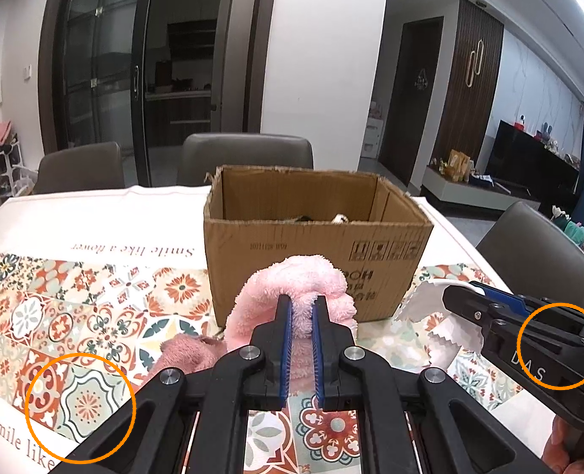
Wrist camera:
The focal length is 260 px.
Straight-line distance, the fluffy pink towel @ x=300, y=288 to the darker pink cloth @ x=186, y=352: 0.16 meters.
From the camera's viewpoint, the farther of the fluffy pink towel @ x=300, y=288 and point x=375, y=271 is point x=375, y=271.
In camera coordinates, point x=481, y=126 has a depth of 2.09 meters.
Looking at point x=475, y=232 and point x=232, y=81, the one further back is point x=475, y=232.
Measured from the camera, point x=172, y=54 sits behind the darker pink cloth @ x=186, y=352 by 2.41 meters.
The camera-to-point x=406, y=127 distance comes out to 2.79 meters.
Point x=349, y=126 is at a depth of 1.37 meters.
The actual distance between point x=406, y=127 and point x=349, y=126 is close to 1.92 meters.
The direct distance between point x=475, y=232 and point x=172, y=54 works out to 4.26 meters.
